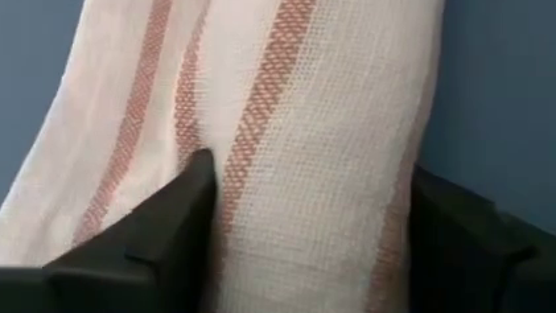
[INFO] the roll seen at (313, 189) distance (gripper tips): 2.8 cm
